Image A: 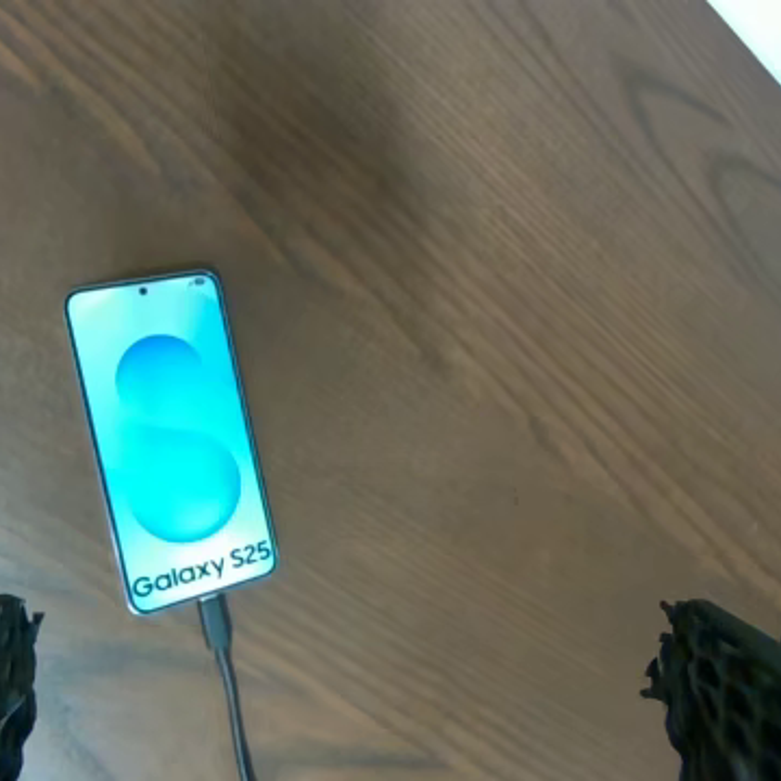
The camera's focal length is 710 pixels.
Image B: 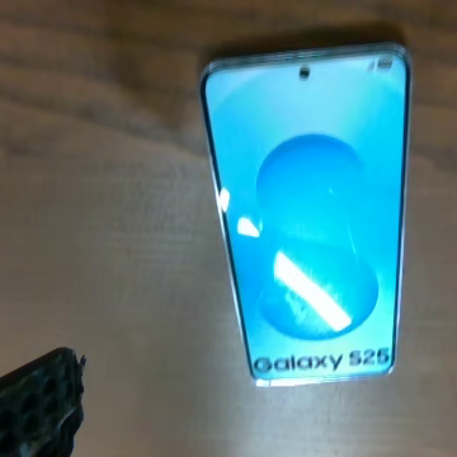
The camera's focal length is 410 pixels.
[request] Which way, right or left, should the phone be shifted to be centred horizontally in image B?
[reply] Left.
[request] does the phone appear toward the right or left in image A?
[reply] Left.
